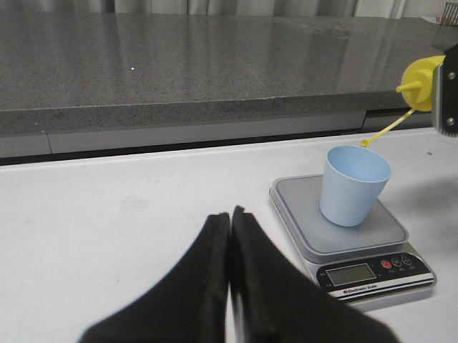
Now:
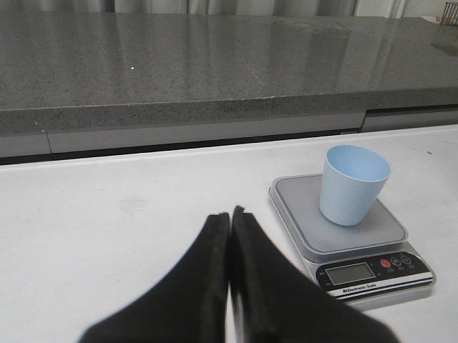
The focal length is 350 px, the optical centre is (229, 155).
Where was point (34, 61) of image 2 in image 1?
[34, 62]
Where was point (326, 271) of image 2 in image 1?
[327, 272]
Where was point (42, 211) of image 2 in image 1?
[42, 211]
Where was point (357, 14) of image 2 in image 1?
[357, 15]
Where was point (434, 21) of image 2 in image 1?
[434, 21]
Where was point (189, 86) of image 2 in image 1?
[189, 87]
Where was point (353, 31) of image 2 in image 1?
[353, 32]
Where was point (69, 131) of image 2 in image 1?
[70, 132]
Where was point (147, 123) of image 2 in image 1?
[148, 123]
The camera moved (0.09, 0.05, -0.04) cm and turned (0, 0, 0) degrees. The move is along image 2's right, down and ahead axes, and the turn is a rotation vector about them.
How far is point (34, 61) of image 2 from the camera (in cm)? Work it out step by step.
Match in image 1: (34, 62)
Lens distortion: small
With the camera's turn undone = (34, 62) rotated by (0, 0, 0) degrees = (34, 62)
Parallax in y = 62 − 61 = 1 px, too small to triangulate
Depth ≈ 66.8 cm
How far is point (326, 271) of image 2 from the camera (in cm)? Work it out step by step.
Match in image 1: (327, 272)
Lens distortion: small
With the camera's turn undone = (327, 272) rotated by (0, 0, 0) degrees = (327, 272)
Parallax in x = 327 − 326 = 1 px, too small to triangulate
Depth ≈ 40.8 cm
